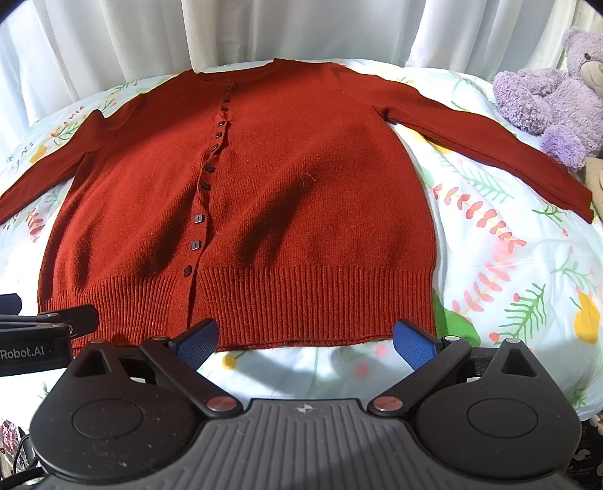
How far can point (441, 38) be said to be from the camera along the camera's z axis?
1.337ft

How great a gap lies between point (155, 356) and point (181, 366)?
11mm

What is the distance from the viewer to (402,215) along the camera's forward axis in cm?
24.7

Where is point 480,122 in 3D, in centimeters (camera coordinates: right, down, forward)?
(25.9, -20.1, 32.7)

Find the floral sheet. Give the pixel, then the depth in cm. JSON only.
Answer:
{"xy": [509, 264], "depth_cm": 22.8}

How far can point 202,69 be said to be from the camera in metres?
0.457

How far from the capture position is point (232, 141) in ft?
1.009

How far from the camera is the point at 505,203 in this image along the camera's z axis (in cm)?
26.3

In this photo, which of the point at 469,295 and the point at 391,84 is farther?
the point at 391,84

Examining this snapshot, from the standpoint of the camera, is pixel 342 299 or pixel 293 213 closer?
pixel 342 299

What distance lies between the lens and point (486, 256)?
0.233 m

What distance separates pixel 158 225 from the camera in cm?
23.7

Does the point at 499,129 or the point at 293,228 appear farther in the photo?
the point at 499,129

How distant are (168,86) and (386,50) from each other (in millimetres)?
447

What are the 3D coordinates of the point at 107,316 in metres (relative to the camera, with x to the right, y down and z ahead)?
(-0.177, 0.052, 0.199)

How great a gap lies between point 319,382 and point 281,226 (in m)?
0.131

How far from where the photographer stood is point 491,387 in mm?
55

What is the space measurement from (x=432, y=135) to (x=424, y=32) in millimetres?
338

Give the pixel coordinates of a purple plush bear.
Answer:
(554, 102)
